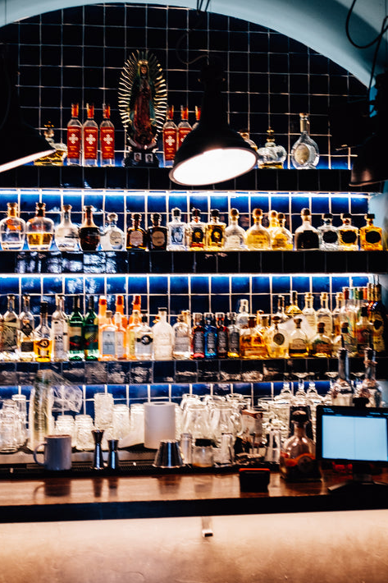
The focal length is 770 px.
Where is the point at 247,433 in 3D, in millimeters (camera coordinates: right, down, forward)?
(223, 590, 3266)

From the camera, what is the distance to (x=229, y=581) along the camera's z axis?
2.78 meters

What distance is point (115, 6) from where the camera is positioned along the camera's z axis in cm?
507

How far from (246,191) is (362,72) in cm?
119

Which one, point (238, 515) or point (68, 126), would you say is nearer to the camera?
point (238, 515)

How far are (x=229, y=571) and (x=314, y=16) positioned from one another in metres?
3.36

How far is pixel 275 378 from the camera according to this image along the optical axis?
485 cm

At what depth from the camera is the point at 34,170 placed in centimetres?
468

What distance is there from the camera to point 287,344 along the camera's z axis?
4934 millimetres

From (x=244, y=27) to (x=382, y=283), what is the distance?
200 centimetres

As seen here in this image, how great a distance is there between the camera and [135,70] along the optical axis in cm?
504

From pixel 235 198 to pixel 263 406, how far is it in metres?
1.81

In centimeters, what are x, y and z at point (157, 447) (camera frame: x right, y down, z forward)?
(-16, 68, 340)

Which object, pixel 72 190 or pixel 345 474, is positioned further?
pixel 72 190

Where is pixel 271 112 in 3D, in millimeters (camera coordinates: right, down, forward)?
(540, -1240, 5259)

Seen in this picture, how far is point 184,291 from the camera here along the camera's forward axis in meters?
5.16

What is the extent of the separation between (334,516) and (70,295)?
2604 mm

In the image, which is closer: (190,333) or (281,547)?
(281,547)

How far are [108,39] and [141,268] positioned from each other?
1.60m

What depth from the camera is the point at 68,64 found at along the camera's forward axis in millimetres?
5044

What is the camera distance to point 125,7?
16.7 feet
